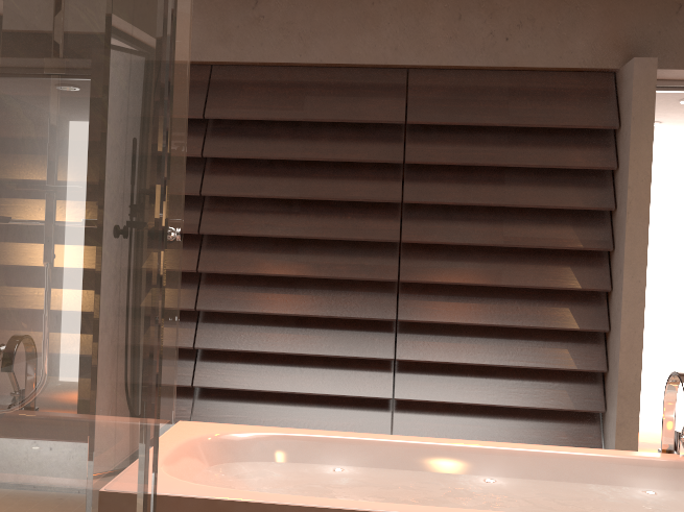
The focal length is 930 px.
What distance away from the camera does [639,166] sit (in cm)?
424

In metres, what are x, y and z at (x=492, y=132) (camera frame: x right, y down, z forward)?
(0.72, -0.59, 4.53)

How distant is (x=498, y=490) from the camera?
2.66m

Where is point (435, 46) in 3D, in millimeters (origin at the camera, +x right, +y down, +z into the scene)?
(449, -1012, 4531)

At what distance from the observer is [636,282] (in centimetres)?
424

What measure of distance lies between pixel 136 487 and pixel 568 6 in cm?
437

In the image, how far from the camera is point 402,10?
4537mm

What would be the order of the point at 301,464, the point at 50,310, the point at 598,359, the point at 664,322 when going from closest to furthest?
1. the point at 50,310
2. the point at 301,464
3. the point at 598,359
4. the point at 664,322

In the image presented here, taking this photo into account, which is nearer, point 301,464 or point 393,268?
point 301,464

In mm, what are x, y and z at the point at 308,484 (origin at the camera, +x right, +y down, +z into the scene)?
(-94, 643, 2596)

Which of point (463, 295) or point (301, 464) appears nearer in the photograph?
point (301, 464)

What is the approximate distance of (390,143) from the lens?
14.8 feet

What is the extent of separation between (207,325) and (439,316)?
1.13 meters

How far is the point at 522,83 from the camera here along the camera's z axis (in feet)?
14.9

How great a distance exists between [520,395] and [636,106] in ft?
4.66

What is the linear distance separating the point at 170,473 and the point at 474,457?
959 millimetres

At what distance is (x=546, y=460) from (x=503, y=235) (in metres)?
1.77

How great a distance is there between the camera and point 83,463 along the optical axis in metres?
0.41

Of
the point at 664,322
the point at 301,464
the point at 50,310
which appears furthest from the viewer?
the point at 664,322

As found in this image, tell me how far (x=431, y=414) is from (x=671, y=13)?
2201 millimetres

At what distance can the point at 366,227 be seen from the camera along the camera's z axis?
450 cm

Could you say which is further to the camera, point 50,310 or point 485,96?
point 485,96

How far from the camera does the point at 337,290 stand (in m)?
4.54
